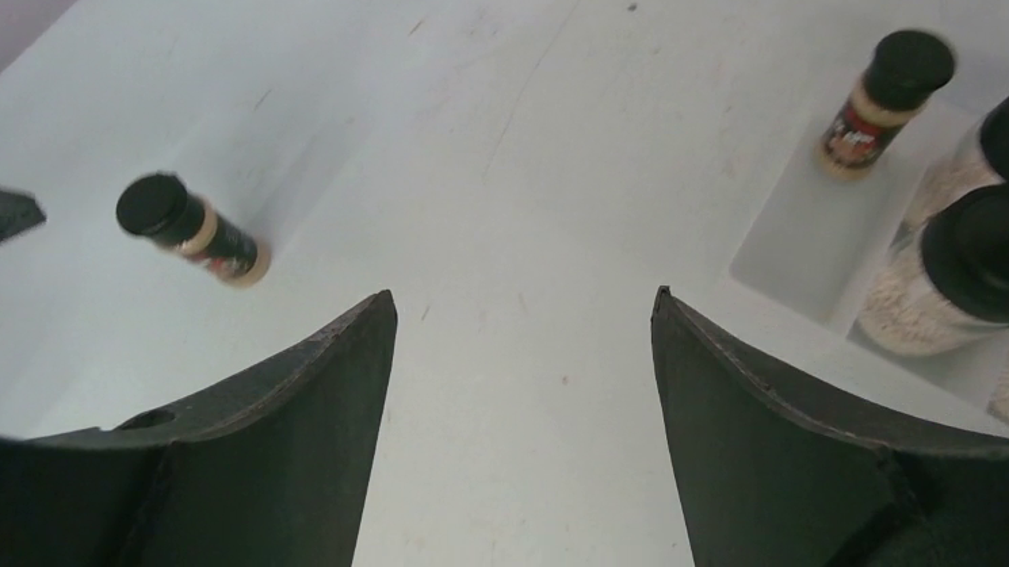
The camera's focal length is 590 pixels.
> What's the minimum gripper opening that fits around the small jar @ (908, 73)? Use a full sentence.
Edge to edge, the small jar @ (908, 73) spans 1.4 inches.
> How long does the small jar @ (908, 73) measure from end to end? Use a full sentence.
The overall length of the small jar @ (908, 73) works out to 4.1 inches.
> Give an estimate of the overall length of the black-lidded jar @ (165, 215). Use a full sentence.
The maximum extent of the black-lidded jar @ (165, 215) is roughly 4.2 inches.
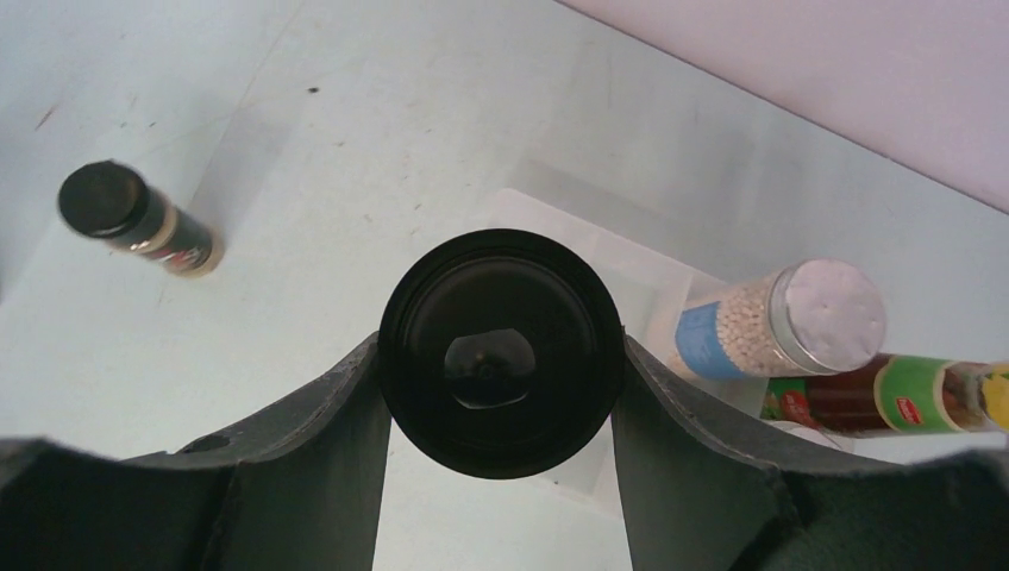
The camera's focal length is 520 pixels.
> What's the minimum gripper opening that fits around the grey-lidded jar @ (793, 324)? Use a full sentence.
Edge to edge, the grey-lidded jar @ (793, 324) spans 2.2 inches.
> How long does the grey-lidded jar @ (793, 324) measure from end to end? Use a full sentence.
The overall length of the grey-lidded jar @ (793, 324) works out to 4.6 inches.
